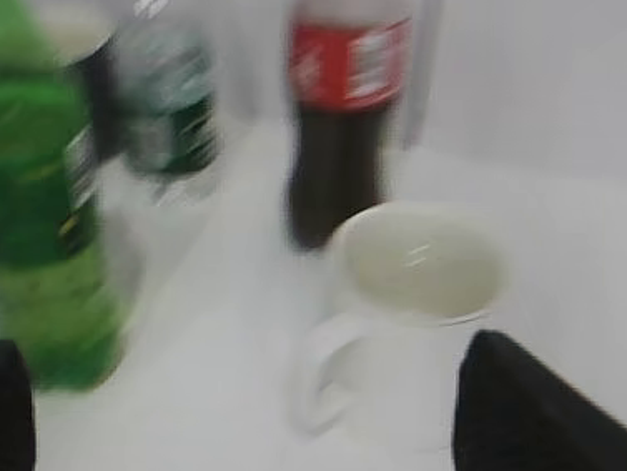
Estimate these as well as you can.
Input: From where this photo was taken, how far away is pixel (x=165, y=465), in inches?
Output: Approx. 13.1in.
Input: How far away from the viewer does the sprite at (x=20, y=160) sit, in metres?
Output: Approx. 0.297m.
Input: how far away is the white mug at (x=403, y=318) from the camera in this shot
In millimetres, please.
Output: Approx. 310mm.
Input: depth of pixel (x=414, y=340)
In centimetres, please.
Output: Approx. 31.0cm.
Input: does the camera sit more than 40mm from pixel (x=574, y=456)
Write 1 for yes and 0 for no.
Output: 1
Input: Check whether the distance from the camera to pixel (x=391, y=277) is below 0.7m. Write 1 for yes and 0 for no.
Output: 1
